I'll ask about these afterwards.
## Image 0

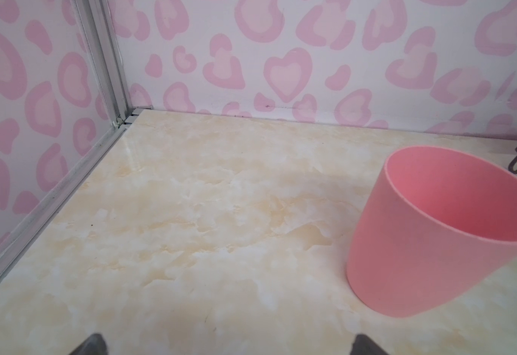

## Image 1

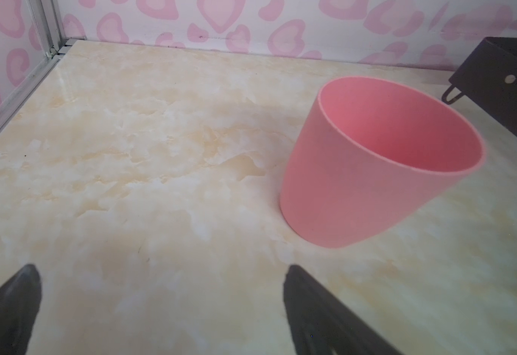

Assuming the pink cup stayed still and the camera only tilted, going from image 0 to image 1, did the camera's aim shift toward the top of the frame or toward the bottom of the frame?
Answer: Toward the bottom of the frame.
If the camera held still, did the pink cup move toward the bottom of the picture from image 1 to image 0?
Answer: Yes.
